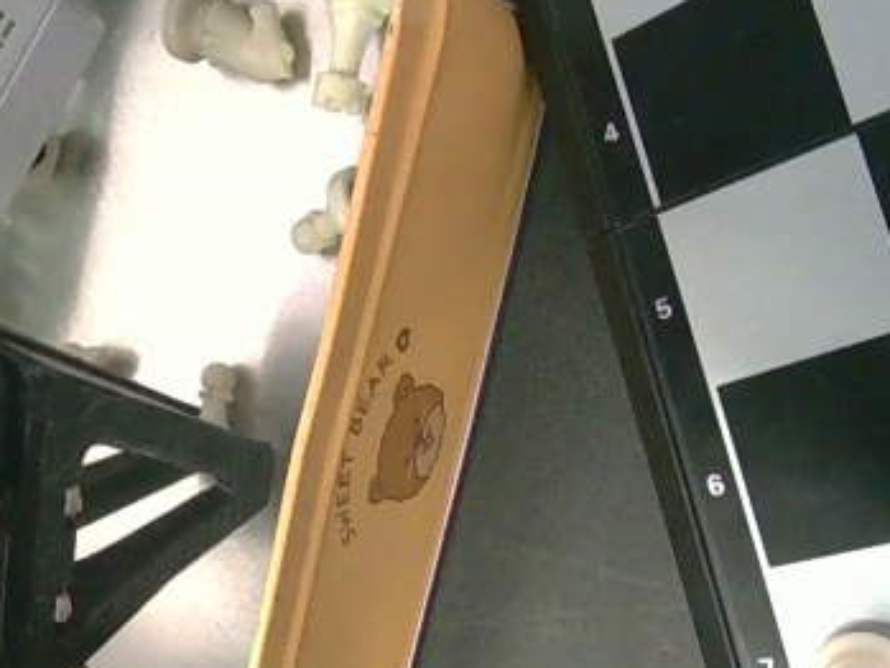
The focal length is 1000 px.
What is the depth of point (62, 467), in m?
0.165
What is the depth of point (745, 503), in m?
0.166
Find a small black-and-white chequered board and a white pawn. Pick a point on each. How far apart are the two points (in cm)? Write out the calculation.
Small black-and-white chequered board: at (875, 75), depth ≈ 15.3 cm
White pawn: at (223, 31), depth ≈ 22.5 cm
Difference across the image ≈ 11.6 cm
Depth difference = 22.5 - 15.3 = 7.2 cm
Distance = √(difference across the image² + depth difference²) = √(11.6² + 7.2²) = 13.7 cm
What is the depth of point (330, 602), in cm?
18.8
